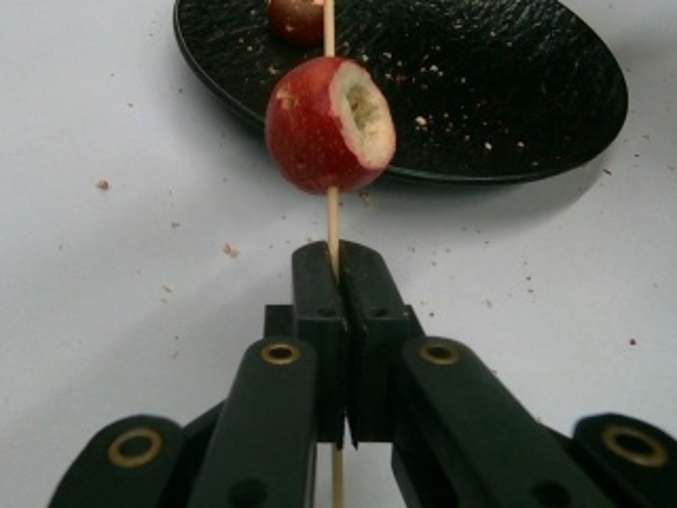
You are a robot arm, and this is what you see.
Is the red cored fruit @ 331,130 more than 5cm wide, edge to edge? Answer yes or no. no
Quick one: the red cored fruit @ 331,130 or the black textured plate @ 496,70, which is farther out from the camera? Out of the black textured plate @ 496,70 and the red cored fruit @ 331,130, the one further from the camera is the black textured plate.
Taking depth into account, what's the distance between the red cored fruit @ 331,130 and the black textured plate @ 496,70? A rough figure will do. Measured point to point, the red cored fruit @ 331,130 and the black textured plate @ 496,70 are 19cm apart.
